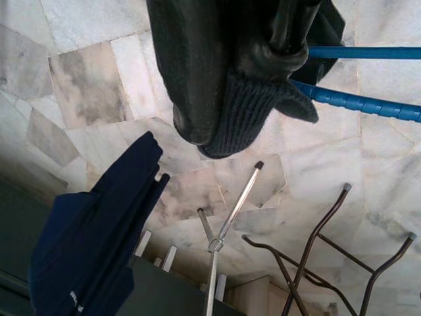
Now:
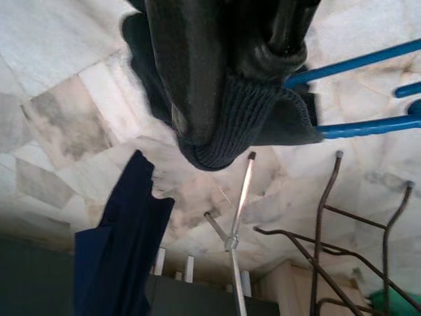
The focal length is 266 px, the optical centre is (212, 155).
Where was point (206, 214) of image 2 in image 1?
[199, 210]
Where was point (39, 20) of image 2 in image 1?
out of view
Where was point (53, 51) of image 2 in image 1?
[92, 12]
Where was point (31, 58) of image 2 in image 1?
[70, 15]
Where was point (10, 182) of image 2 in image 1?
[20, 129]
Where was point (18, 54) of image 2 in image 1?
[58, 8]
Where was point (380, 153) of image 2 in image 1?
[388, 196]
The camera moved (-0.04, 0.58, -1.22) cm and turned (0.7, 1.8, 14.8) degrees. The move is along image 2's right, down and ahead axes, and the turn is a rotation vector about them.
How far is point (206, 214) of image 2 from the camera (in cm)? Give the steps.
Match in image 1: (199, 210)
Lens distortion: small
With the camera's turn undone = (199, 210) rotated by (-0.7, -1.8, -14.8) degrees = (206, 216)
Shift in y = 216 - 214 = 2 px, too small to triangulate
Depth by eye ~ 94.9 cm
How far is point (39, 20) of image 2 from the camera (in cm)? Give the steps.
Match in image 1: out of view, so can't triangulate
Depth by eye ~ 80.3 cm
